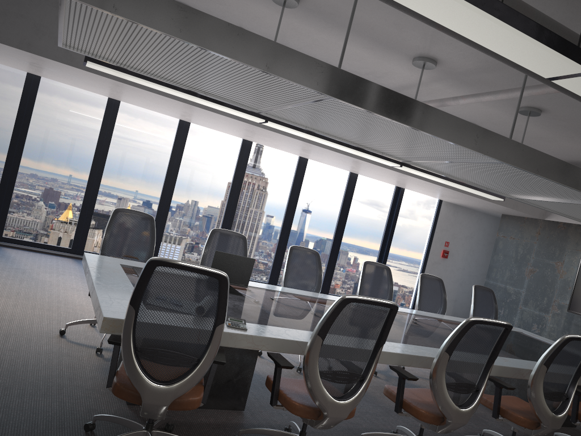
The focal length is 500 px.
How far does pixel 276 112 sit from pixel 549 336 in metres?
7.24

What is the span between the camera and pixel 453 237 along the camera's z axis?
1106cm

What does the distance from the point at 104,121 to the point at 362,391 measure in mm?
6480

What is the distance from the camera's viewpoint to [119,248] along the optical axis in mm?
4674

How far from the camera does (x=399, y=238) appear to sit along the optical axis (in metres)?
10.5

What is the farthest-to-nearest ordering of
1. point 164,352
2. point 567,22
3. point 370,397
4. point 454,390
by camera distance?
point 370,397 → point 567,22 → point 454,390 → point 164,352

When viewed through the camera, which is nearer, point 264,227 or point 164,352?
point 164,352

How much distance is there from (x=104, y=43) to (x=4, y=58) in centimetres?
392

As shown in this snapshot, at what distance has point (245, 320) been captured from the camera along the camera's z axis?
3176mm

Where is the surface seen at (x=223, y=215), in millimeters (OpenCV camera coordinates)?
(-1186, -45, 8874)

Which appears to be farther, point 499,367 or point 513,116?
point 513,116

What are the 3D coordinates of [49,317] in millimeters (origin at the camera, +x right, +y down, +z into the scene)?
(-2265, 936, 4731)

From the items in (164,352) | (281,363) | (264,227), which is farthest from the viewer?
(264,227)

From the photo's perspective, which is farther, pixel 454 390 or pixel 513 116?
pixel 513 116

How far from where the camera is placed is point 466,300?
37.6ft

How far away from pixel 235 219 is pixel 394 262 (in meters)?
3.60

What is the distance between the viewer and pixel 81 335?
4.46 m

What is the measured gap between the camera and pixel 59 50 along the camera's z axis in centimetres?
578

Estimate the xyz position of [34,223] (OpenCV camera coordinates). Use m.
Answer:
(-3.88, 0.09, 7.63)

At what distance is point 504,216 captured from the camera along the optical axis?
34.0 ft

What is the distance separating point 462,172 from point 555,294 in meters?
5.26

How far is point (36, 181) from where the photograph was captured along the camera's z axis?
24.9 feet

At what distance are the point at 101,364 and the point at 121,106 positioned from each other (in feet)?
16.8
